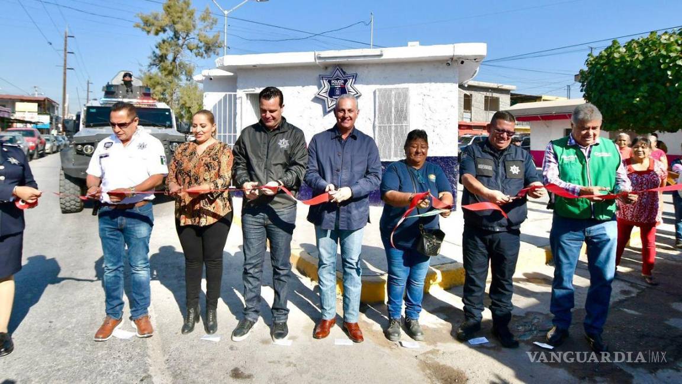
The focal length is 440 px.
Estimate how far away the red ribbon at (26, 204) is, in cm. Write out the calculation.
Endpoints: (15, 204), (38, 204)
Real span: about 17.8 cm
Apparent span = 38 - 15 = 23 px
Distance from the camera = focal length * real span / apparent span = 440 * 17.8 / 23 = 340.5 cm
